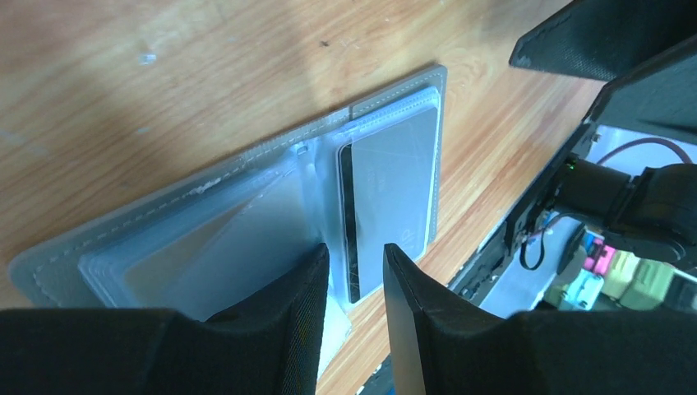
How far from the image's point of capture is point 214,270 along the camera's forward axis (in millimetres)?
107

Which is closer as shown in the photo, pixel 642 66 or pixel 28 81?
pixel 28 81

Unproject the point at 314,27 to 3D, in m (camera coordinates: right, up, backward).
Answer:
(-0.012, 0.052, -0.106)

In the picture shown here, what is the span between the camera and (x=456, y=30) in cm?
15.7

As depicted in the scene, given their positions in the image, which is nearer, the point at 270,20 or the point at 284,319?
the point at 284,319

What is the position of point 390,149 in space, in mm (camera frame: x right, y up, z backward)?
(15, 21, -147)

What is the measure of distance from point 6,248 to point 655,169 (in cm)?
45.1

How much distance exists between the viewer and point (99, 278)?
87mm

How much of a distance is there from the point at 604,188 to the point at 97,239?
1.340 ft

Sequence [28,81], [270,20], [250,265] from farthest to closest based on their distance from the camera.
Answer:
1. [250,265]
2. [270,20]
3. [28,81]

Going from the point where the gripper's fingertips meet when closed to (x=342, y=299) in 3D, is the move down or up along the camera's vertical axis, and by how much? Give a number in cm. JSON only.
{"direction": "down", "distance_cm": 2.9}

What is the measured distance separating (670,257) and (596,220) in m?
0.065

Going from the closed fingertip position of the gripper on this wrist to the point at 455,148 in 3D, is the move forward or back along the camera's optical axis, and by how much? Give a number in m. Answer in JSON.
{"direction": "forward", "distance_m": 0.054}

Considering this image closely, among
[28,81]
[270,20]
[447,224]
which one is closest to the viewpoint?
[28,81]

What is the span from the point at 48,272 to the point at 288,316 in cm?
5.8

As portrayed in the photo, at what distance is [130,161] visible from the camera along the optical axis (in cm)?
8.5

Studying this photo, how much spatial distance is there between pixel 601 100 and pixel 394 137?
0.236 feet

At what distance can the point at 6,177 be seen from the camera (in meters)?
0.071

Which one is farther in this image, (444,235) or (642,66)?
(444,235)

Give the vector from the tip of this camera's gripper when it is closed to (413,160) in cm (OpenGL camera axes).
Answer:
(2.7, 3.7, -1.2)

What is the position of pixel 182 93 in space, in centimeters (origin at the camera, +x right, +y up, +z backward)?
(-4.3, 2.7, -8.7)

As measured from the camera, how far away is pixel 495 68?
19.8 centimetres

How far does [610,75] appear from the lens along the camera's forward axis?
0.174 metres

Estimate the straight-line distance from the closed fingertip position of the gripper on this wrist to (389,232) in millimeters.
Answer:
27

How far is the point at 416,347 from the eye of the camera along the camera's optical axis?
0.065 meters

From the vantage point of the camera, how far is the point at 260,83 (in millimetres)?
101

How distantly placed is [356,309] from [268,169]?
118mm
